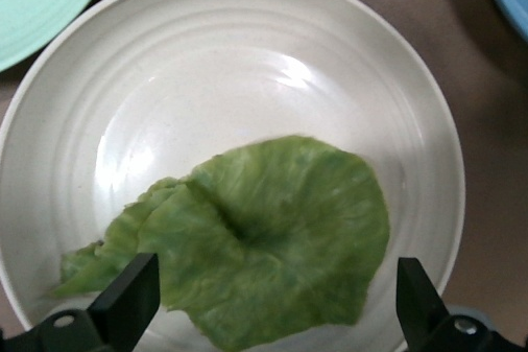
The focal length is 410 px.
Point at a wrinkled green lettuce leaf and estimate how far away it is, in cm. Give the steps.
Position in the image: (269, 239)
Edge pixels: (56, 294), (386, 213)
Size in the image = √((386 − 56)² + (294 − 213)²) = 340 px
Actual size ≈ 14.6 cm
Distance = focal length × actual size ÷ size in the image = 410 × 14.6 ÷ 340 = 17.6 cm
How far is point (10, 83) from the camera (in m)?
0.180
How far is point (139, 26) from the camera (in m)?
0.171
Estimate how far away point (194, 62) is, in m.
0.184
